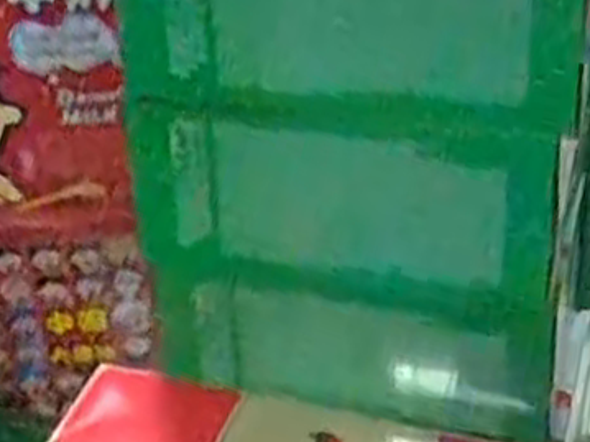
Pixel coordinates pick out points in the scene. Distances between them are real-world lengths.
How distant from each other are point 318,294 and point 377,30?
26.8 cm

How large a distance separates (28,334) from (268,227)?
0.405 meters

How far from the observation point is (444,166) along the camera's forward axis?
0.887 metres

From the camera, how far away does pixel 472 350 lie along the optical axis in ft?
3.394

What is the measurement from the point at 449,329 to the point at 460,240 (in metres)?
0.102

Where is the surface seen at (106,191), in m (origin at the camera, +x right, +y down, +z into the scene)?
(-0.189, -0.030, 1.215)

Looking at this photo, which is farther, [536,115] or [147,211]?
[147,211]

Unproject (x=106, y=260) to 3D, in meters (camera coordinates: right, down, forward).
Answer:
(-0.193, 0.040, 1.246)

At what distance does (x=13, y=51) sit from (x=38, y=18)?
0.039 metres

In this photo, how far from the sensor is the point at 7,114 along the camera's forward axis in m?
1.174

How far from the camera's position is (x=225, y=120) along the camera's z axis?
91.0 cm

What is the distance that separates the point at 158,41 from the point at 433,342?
35.7 centimetres

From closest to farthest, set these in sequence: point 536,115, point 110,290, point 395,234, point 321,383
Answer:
point 536,115 < point 395,234 < point 321,383 < point 110,290

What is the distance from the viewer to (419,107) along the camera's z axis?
86.4cm

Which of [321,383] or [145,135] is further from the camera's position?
[321,383]

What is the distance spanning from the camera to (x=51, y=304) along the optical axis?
4.122 ft

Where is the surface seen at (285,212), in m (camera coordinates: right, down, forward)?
(-0.008, -0.007, 0.955)

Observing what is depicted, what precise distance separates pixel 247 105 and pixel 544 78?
221 mm

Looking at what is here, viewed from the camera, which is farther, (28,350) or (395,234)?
(28,350)

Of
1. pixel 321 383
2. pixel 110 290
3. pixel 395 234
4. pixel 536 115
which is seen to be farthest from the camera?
pixel 110 290

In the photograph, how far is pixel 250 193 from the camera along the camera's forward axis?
949 mm

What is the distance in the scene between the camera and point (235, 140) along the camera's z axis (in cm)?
92.0

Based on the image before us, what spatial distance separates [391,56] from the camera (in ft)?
2.755
